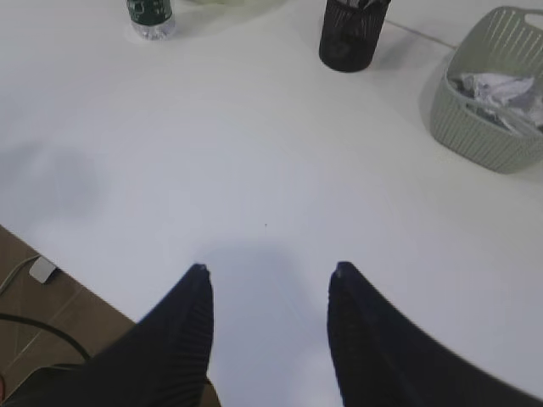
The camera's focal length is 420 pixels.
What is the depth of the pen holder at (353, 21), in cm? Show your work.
Real size ≈ 7.3 cm
Edges: (323, 29), (377, 38)
Apparent size = sqrt((377 - 323)^2 + (38 - 29)^2) = 55 px
Depth = focal length * real size / apparent size = 420 * 7.3 / 55 = 55.7 cm
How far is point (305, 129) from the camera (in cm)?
53.5
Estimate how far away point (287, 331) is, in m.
0.397
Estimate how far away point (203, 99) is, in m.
0.558
